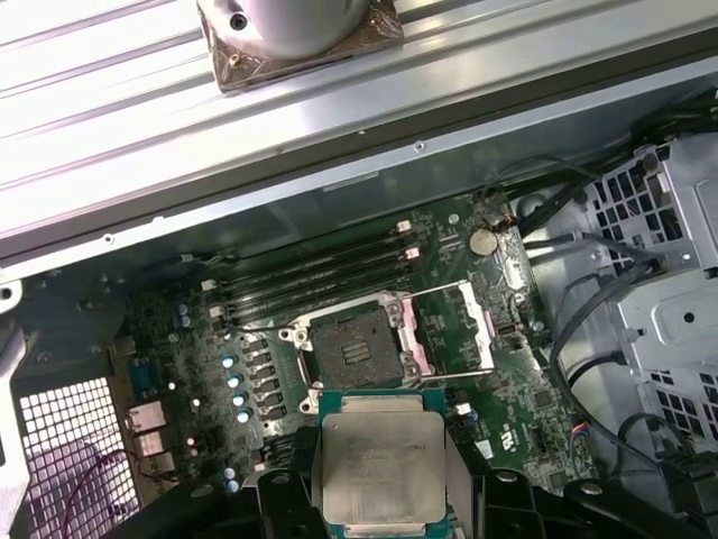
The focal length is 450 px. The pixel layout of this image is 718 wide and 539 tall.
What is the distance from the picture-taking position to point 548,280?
1.129ft

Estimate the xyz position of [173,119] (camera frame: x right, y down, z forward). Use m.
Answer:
(-0.153, -0.130, 0.371)

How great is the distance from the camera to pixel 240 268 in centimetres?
33.5

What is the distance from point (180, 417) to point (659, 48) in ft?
1.17

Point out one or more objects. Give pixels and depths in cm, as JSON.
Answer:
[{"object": "cpu cover", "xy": [412, 332], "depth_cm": 32.0}]

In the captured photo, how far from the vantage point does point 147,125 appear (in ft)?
1.22

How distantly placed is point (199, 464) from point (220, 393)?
0.05 metres

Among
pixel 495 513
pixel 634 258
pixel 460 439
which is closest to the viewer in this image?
pixel 495 513

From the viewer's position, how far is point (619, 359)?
32.8 cm

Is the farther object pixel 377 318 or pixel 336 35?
pixel 336 35

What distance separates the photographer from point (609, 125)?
0.27m

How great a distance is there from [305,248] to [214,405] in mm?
134

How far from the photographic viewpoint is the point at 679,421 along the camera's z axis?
312mm

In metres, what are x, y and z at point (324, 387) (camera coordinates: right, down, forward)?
(-0.023, 0.083, 0.324)

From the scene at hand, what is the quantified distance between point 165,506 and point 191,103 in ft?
1.14

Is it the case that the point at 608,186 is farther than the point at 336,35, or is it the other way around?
the point at 336,35

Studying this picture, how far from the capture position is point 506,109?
18.8cm

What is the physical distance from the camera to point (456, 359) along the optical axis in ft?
1.07
